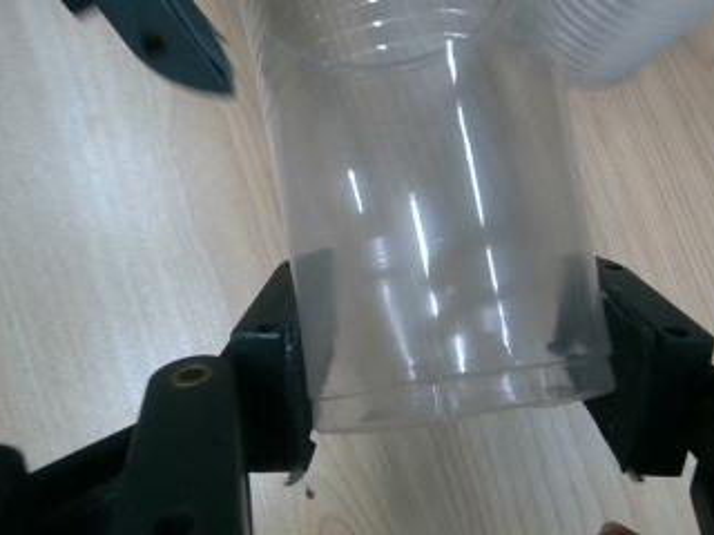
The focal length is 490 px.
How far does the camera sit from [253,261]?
18.4 centimetres

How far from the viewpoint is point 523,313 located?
0.071m

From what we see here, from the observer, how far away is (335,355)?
75 millimetres

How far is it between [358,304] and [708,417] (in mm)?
54

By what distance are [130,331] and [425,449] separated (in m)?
0.115

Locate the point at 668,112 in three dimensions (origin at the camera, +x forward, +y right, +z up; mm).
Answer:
(203, 138, 69)

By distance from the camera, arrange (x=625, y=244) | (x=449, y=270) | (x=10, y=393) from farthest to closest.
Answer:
(x=625, y=244) → (x=10, y=393) → (x=449, y=270)

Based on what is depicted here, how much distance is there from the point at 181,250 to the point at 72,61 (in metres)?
0.080

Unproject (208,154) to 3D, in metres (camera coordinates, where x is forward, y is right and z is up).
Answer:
(0.186, -0.055, 0.042)

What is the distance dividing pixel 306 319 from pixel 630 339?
0.051 m

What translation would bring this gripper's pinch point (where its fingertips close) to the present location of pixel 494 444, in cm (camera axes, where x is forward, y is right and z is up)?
(7.2, 3.5, -6.2)

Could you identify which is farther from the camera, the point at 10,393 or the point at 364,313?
the point at 10,393

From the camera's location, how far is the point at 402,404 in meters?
0.071

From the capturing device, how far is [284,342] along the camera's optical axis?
0.073 m

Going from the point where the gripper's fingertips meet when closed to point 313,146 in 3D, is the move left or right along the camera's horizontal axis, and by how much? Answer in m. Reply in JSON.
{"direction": "left", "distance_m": 0.025}

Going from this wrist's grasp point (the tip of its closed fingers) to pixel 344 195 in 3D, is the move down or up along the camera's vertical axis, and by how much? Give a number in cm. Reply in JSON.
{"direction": "up", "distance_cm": 1.8}

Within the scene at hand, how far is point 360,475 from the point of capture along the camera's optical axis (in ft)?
0.587

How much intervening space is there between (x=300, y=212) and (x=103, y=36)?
0.157m

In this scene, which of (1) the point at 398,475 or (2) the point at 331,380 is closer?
(2) the point at 331,380

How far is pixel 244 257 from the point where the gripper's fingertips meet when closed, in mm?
94

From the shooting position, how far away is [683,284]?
0.643 ft

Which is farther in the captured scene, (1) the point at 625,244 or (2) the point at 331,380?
(1) the point at 625,244

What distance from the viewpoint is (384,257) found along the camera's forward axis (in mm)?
73

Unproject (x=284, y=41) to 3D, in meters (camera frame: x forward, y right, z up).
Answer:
(0.080, -0.012, 0.037)

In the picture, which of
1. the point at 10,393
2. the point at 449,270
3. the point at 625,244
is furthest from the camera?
the point at 625,244

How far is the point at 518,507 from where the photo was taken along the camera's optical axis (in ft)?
0.596

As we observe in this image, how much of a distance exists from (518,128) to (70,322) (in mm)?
167
